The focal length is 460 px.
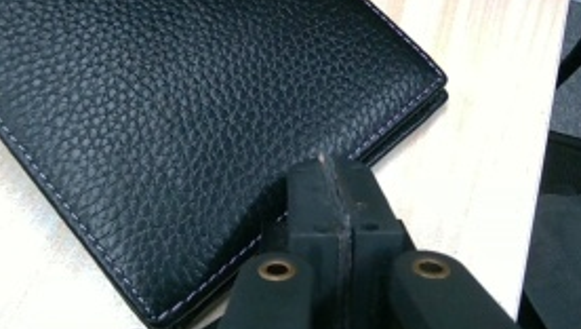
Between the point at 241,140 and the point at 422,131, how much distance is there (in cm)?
5.9

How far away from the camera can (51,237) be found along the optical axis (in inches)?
4.50

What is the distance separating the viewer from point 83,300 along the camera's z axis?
108 millimetres

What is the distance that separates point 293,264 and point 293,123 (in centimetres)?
4.0

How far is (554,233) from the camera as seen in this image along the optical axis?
0.207 metres

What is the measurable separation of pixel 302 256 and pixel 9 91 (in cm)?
7.1

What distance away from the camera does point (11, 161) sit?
0.123 meters

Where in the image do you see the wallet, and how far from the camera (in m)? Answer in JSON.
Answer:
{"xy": [158, 79], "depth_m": 0.099}

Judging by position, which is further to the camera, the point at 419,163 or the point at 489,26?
the point at 489,26

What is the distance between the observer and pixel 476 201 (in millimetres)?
123

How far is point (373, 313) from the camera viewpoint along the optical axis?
75 mm

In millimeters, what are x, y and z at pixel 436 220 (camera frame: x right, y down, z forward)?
(38, 15, 120)

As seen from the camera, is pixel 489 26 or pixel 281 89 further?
pixel 489 26

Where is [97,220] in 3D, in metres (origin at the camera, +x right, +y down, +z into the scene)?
(-0.037, 0.011, 0.088)

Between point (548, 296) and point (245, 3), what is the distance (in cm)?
17.0

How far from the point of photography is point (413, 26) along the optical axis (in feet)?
0.488

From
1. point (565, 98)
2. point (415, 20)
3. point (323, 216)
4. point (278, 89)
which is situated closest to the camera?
point (323, 216)

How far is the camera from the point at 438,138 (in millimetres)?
131
